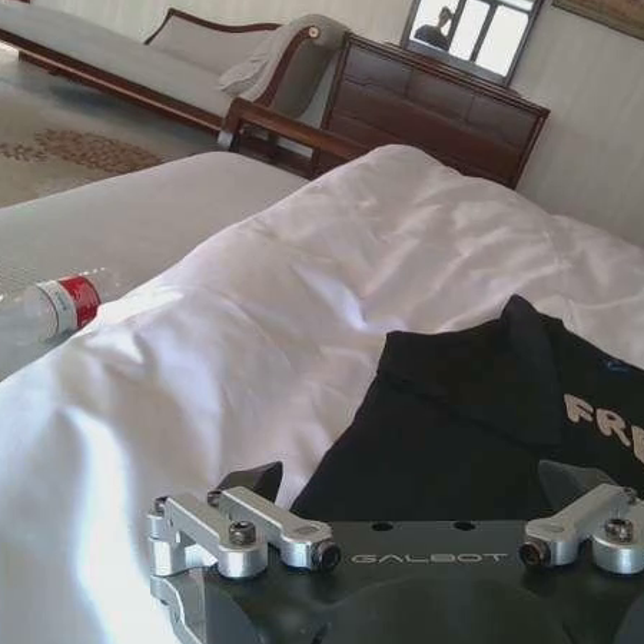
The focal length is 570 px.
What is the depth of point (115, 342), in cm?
37.6
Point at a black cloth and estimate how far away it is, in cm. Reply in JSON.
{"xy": [462, 411], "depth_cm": 48.4}
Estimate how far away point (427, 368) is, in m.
0.51
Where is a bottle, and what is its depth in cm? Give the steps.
Location: (46, 311)
Edge pixels: (27, 288), (45, 341)
Size in the image = √((45 - 27)² + (341 - 288)²) = 56 px
Physical size ≈ 6.4 cm
Distance from the camera = focal length × physical size / size in the image = 570 × 6.4 / 56 = 65.1 cm
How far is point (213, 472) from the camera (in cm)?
34.1
